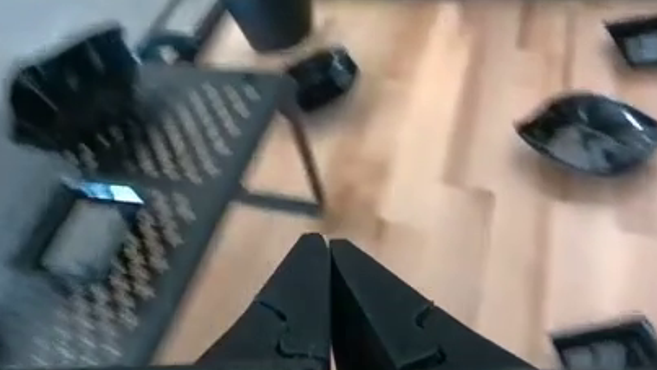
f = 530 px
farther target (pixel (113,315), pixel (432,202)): pixel (432,202)
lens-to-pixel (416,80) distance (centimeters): 54
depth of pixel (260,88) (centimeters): 34
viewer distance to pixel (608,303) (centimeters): 38
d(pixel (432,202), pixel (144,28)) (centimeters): 214
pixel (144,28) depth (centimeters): 226
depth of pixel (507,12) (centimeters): 58
